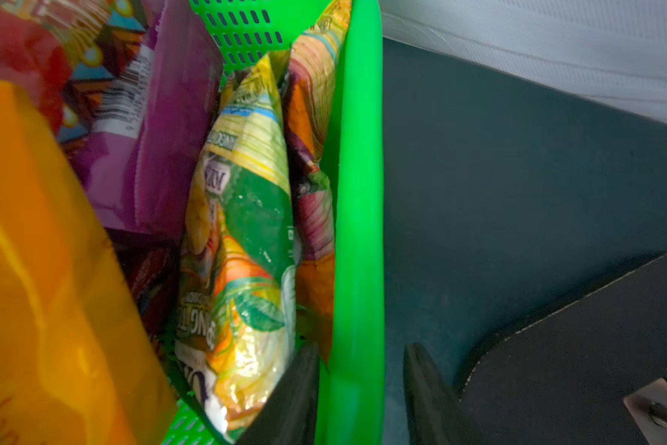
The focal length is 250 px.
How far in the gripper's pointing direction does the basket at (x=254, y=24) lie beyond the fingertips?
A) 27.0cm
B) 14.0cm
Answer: B
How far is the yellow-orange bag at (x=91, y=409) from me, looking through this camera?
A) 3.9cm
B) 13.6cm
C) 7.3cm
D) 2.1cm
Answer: C
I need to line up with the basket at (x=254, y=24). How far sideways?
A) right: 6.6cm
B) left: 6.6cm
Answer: B
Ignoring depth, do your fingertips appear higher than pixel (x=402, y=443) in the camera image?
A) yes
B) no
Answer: A
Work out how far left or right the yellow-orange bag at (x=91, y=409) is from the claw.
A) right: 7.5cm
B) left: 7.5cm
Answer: B
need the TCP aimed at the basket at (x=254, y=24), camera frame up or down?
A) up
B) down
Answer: A
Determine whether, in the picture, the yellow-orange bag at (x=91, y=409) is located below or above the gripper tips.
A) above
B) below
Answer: B
